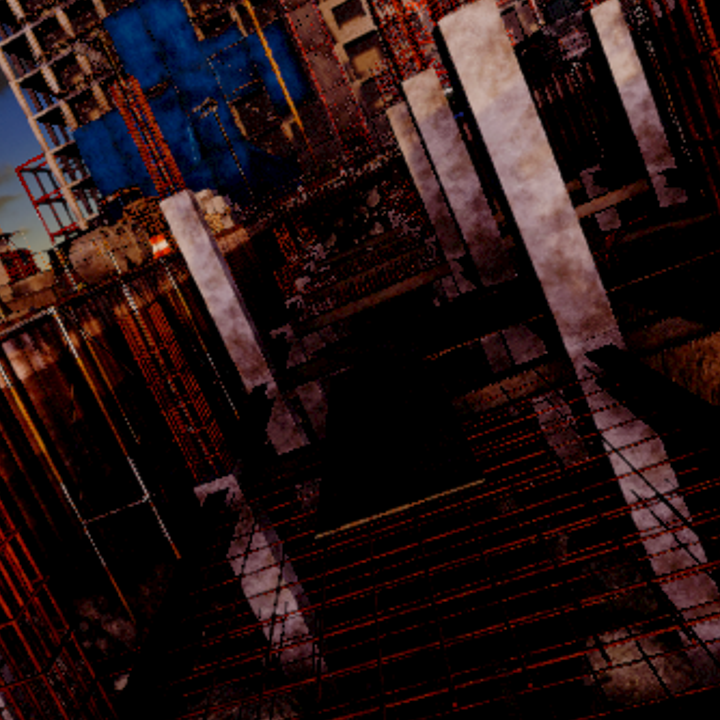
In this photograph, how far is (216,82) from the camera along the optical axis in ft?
217

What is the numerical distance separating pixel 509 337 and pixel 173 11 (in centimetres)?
6398

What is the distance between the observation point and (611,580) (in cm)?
1121

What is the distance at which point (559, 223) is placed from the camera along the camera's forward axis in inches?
331

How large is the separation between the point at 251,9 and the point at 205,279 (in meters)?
60.3

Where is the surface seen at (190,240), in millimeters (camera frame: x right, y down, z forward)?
(-3400, -2360, 13182)

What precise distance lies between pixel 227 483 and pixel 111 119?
6732cm

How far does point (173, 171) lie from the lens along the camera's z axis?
12.9 m

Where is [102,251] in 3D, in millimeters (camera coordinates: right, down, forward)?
(-8401, -3520, 21098)

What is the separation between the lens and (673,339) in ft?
29.8

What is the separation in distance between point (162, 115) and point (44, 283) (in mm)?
50156

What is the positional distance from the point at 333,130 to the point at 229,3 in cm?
1595

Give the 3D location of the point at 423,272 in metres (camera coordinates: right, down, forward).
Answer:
(1.49, -2.31, 18.83)

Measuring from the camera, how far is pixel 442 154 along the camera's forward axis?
511 inches

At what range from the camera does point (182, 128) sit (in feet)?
219

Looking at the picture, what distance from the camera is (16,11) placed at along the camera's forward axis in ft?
213

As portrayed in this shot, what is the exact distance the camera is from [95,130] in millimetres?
66573

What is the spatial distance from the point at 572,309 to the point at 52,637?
6618 millimetres
